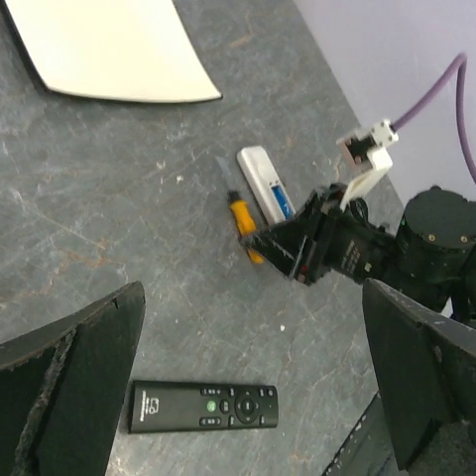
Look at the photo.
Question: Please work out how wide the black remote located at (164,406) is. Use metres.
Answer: 0.04 m

